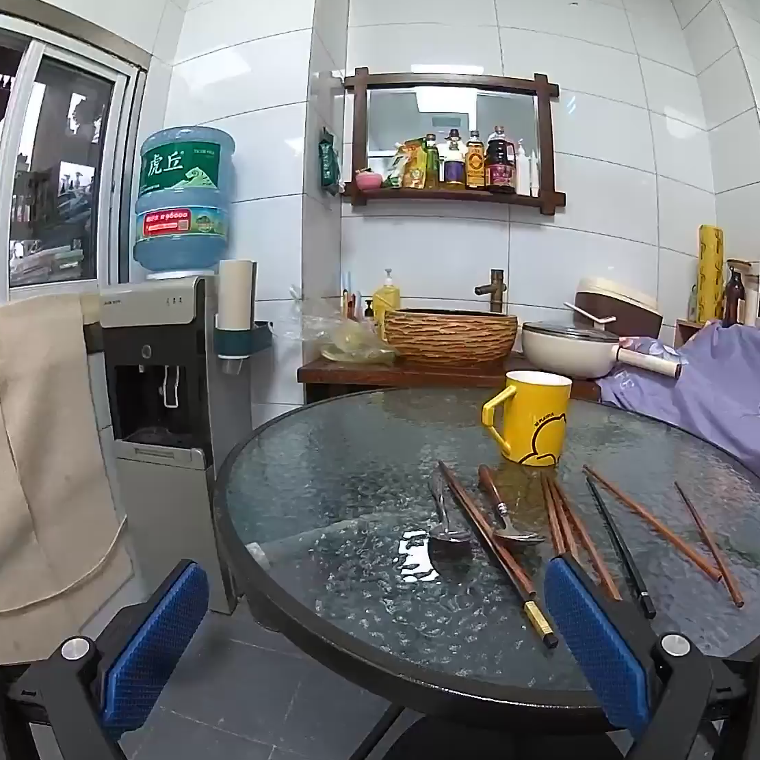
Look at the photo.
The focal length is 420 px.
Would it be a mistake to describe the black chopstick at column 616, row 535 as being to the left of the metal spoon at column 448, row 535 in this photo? Yes.
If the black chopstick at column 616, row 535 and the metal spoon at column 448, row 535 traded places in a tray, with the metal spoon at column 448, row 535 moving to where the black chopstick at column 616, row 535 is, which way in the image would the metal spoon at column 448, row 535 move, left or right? Right.
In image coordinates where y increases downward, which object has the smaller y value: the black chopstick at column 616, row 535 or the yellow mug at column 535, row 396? The yellow mug.
